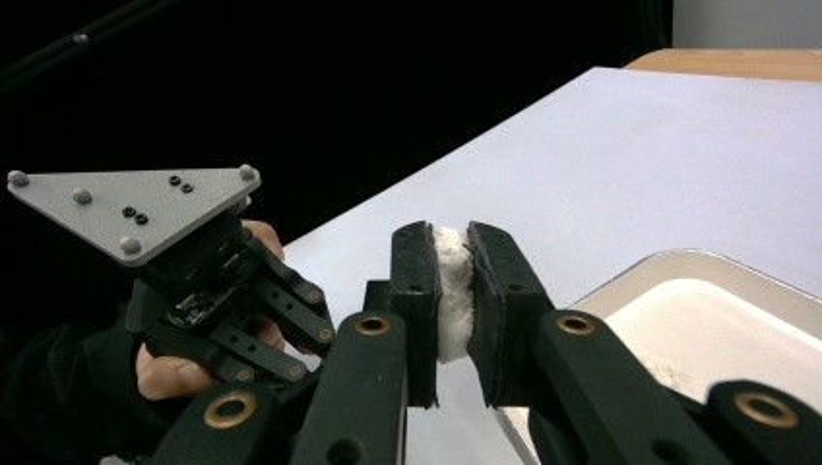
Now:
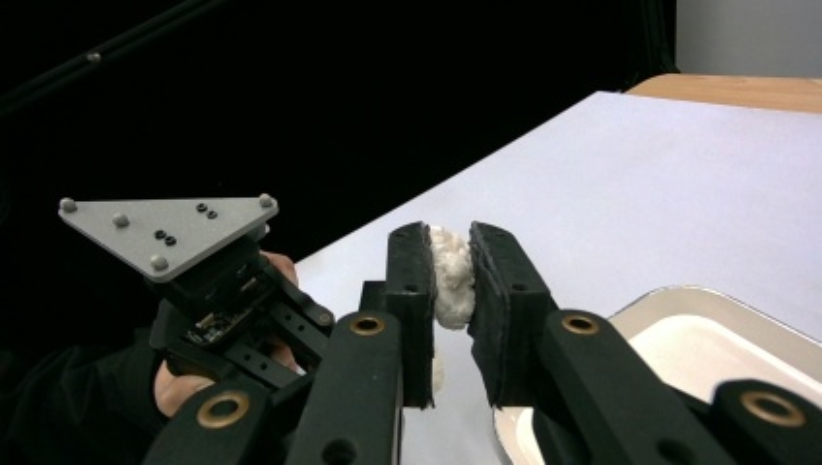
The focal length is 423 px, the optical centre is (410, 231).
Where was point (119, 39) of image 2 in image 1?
[106, 20]
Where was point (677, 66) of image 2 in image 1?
[674, 43]
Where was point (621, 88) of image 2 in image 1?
[618, 63]
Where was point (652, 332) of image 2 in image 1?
[649, 297]
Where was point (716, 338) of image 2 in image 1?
[714, 299]
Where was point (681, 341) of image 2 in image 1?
[679, 304]
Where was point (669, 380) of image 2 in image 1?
[667, 342]
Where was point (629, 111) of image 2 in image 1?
[626, 85]
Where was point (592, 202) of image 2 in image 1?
[589, 174]
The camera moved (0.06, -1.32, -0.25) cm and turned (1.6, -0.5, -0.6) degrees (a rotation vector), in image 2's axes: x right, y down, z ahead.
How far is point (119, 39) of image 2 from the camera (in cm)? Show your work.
Same point in image 1: (106, 20)
Lens distortion: small
With the camera's turn undone = (106, 20) rotated by (-1.6, 0.5, 0.6) degrees = (118, 33)
Shift in y = 33 − 39 = -6 px, too small to triangulate
Estimated depth ≈ 89.5 cm
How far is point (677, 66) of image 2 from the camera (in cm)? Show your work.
Same point in image 1: (674, 43)
Lens distortion: small
With the camera's turn undone = (674, 43) rotated by (-1.6, 0.5, 0.6) degrees = (678, 59)
Shift in y = 59 − 66 = -7 px, too small to triangulate
Estimated depth ≈ 114.2 cm
